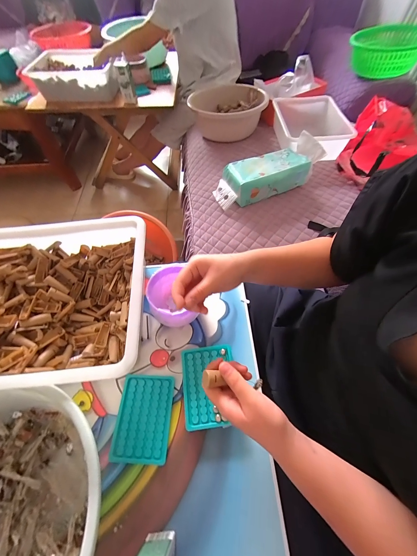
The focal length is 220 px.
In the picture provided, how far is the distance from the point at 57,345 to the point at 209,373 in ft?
1.088

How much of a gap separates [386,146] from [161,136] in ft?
3.559

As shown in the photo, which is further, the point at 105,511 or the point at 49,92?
the point at 49,92

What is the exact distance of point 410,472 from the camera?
0.620 ft

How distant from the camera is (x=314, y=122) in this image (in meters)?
1.036

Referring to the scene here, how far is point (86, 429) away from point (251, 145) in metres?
1.084

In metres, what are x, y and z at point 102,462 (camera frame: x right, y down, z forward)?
(-0.172, 0.301, 0.351)

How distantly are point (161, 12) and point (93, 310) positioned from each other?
1143 mm

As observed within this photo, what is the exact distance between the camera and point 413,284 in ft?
0.636

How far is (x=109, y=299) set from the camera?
0.476 meters

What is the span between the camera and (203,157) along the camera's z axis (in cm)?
91.0

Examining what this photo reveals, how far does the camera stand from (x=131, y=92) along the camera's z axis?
3.098 feet

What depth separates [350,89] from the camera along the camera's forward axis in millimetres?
1113

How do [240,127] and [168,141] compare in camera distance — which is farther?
[168,141]

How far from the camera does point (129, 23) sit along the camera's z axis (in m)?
1.018

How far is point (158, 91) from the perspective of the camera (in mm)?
1035

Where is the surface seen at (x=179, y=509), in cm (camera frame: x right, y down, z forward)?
(-4.5, 36.2, 33.7)

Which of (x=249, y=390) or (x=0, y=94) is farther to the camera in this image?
(x=0, y=94)

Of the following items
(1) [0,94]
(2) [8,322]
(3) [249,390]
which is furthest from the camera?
(1) [0,94]

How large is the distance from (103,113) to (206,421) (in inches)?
52.85

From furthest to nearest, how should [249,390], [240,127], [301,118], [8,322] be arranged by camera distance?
[301,118]
[240,127]
[8,322]
[249,390]

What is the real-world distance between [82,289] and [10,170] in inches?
54.70

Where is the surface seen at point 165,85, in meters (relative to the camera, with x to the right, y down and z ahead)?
(-0.215, -0.952, 1.063)
